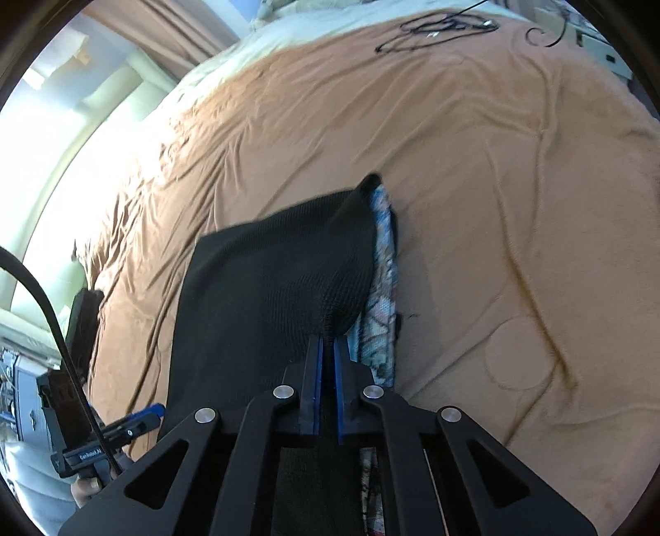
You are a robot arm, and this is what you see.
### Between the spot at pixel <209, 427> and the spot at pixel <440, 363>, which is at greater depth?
The farther one is the spot at pixel <440, 363>.

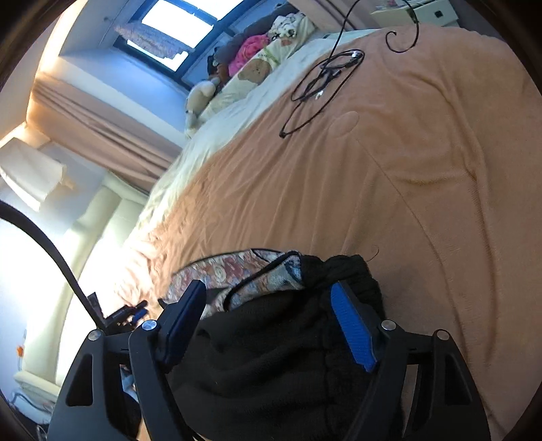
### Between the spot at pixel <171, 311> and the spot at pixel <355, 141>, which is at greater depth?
The farther one is the spot at pixel <355, 141>.

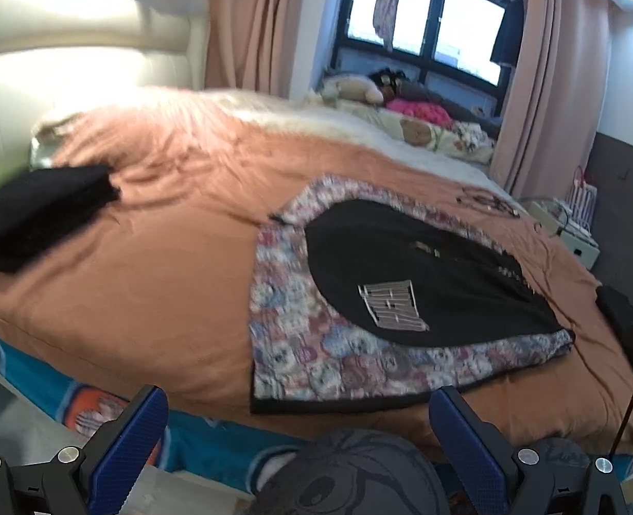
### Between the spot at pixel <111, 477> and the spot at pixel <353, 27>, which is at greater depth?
The farther one is the spot at pixel <353, 27>.

